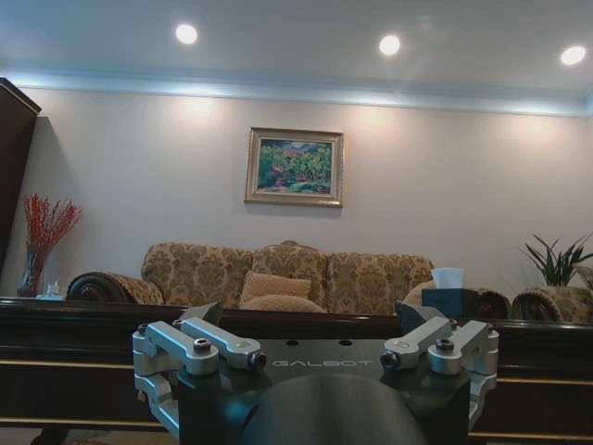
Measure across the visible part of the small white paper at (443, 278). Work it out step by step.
Real span ≈ 8.4 cm
Edge pixels: (433, 278), (462, 278)
Span in pixels = 462 - 433 = 29 px
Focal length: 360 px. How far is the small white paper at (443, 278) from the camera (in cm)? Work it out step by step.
Distance from the camera = focal length * real span / span in pixels = 360 * 8.4 / 29 = 104.3 cm
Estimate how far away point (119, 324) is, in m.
0.61
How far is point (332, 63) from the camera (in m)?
2.97
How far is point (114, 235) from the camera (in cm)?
276.2
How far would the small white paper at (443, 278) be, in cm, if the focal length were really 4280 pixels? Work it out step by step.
Distance from the camera = focal length * real span / span in pixels = 4280 * 8.4 / 29 = 1239.7 cm
